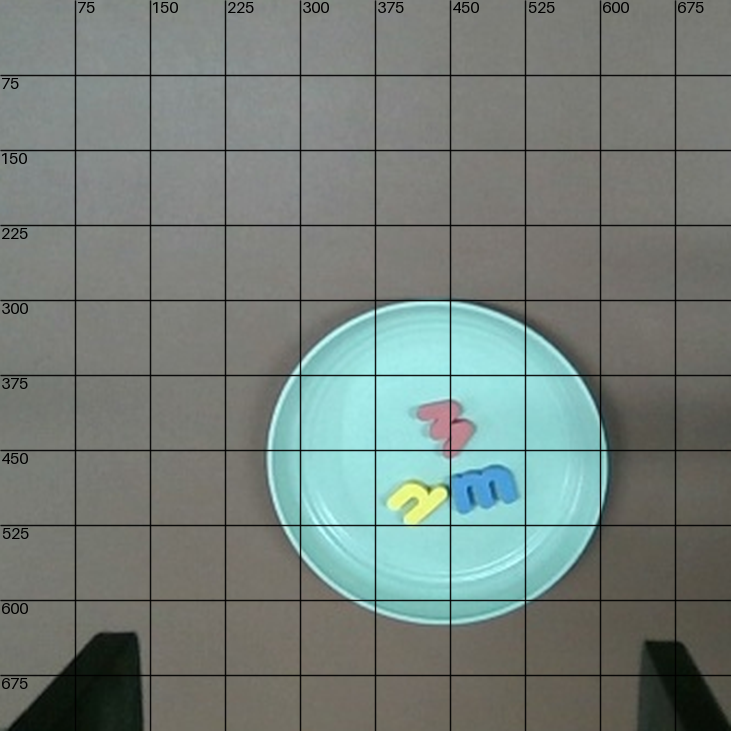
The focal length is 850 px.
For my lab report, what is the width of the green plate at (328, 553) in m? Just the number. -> 0.202
